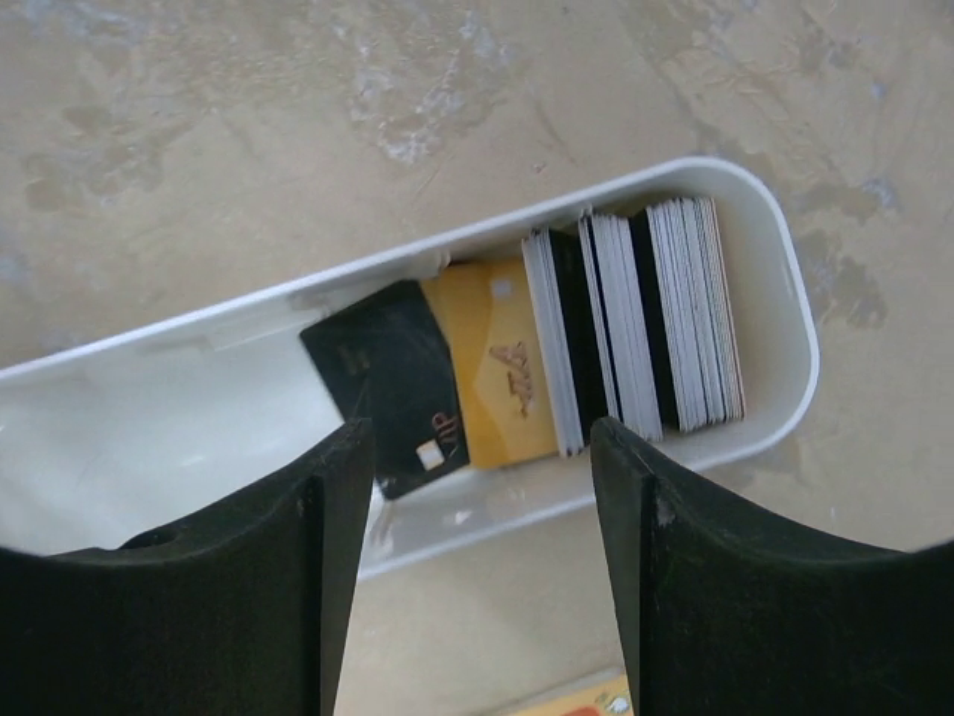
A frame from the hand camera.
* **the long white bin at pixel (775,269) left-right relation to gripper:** right
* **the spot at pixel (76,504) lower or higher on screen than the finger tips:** lower
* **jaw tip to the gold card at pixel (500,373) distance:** 10.5cm
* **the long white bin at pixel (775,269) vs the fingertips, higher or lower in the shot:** higher
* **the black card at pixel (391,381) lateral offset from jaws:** 4.1cm to the left
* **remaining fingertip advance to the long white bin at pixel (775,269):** 7.8cm
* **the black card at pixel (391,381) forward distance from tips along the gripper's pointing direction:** 7.6cm
